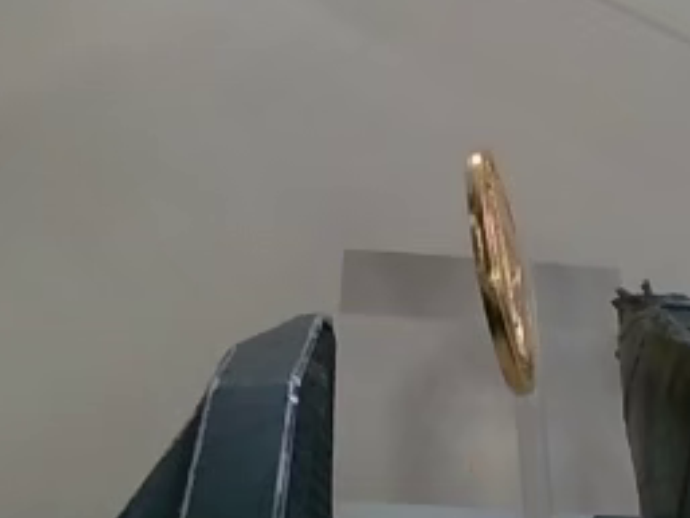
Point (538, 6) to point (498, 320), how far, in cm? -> 10.0cm.
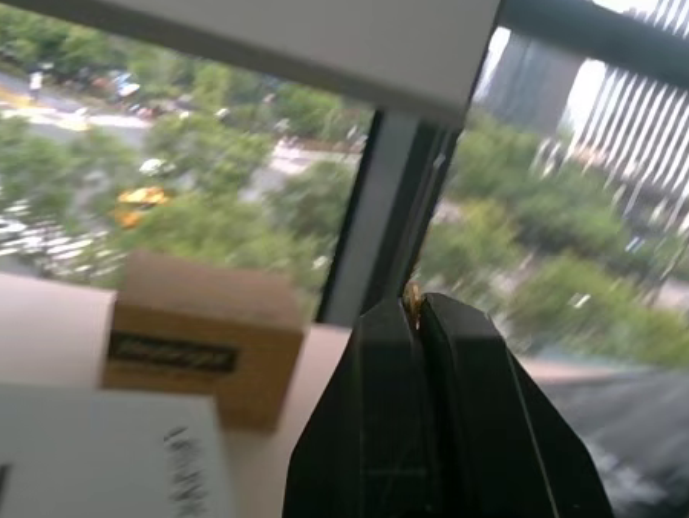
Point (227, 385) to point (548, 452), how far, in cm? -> 31.4cm.
